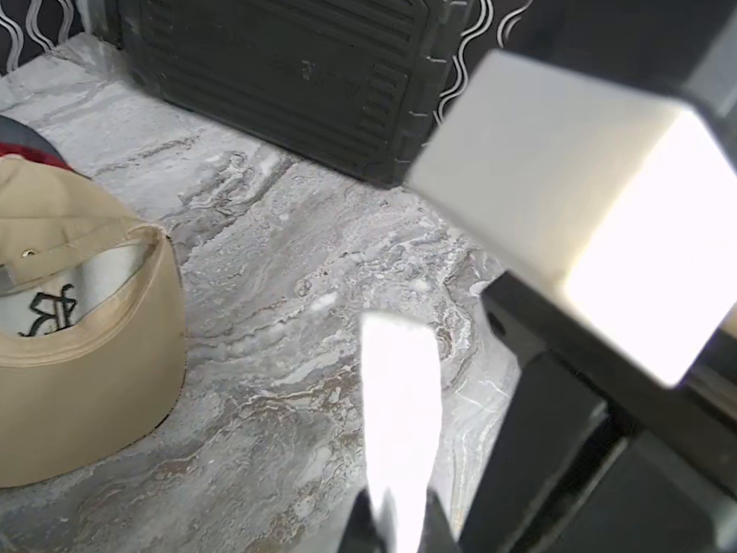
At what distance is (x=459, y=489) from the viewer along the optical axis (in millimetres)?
480

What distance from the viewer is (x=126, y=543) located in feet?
1.349

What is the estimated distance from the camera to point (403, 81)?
0.538 metres

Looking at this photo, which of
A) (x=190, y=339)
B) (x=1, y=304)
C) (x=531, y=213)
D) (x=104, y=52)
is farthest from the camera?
(x=104, y=52)

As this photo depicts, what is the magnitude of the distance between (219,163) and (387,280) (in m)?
0.242

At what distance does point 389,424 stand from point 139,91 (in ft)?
2.304

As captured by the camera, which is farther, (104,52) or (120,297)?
(104,52)

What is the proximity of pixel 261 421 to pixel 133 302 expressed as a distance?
141 millimetres

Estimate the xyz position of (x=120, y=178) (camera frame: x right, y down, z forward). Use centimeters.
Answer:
(-26.7, -10.3, 59.1)

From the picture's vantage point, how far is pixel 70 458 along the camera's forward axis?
42.6 cm

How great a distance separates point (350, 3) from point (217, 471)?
1.335ft

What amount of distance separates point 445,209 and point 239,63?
0.587 metres

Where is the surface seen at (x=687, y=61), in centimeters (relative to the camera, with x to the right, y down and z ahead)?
(2.9, -1.8, 4.5)

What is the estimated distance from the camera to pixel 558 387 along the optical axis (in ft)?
0.378

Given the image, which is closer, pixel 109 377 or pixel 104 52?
pixel 109 377

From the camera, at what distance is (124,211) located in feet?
1.511

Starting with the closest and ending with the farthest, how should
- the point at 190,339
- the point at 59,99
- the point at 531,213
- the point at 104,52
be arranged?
1. the point at 531,213
2. the point at 190,339
3. the point at 59,99
4. the point at 104,52

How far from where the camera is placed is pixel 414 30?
1.623 feet

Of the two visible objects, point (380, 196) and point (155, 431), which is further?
point (380, 196)

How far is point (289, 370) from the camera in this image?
1.672 feet

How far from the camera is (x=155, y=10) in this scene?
0.571 meters

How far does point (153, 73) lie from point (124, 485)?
16.99 inches

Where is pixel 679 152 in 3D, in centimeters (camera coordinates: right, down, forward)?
(2.8, -1.1, 4.6)
